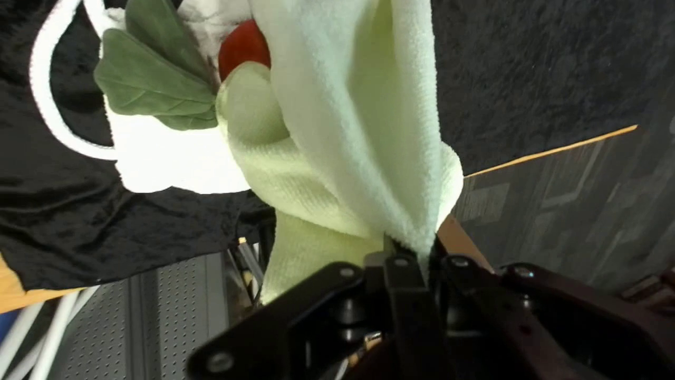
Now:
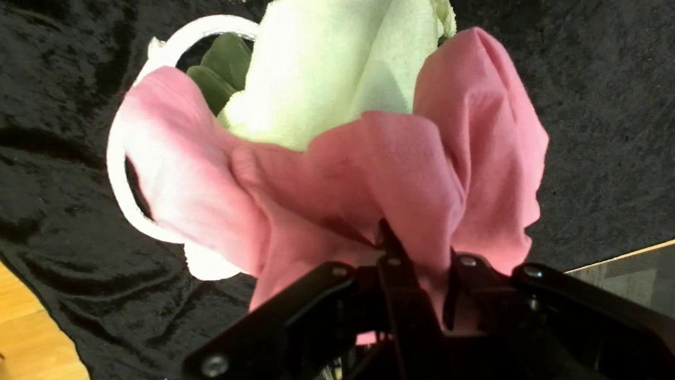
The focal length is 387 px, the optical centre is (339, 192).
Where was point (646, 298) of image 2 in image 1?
[500, 207]
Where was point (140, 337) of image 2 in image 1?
[71, 244]
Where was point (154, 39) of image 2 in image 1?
out of view
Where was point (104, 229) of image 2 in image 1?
[28, 145]
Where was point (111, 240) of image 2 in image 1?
[37, 156]
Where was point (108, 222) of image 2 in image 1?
[33, 139]
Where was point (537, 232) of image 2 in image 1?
hidden
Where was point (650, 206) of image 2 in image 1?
[495, 136]
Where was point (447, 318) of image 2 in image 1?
on the gripper
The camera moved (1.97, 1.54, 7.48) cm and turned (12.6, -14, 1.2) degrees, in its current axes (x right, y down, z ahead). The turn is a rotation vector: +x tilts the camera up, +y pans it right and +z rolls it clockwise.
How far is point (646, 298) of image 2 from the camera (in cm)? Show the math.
In image 1: (500, 207)
Lens distortion: small
Without the rotation = (500, 207) rotated by (-12.6, 14, -1.2) degrees = (637, 299)
Parallax in x = 637 - 646 = -9 px, too small to triangulate
Estimated depth ≈ 167.4 cm
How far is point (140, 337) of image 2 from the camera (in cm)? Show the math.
In image 1: (71, 244)
Lens distortion: small
Without the rotation = (71, 244) rotated by (-12.6, 14, -1.2) degrees = (185, 327)
Parallax in x = 185 - 140 = 45 px
Pixels from centre = 185 - 339 = -154 px
Depth = (focal length × move right - pixels from centre × move ahead) / parallax = (387 × 1.97 - (-154) × 7.48) / 45 = (762.39 - (-1151.92)) / 45 = 1914.31 / 45 = 42.5 cm
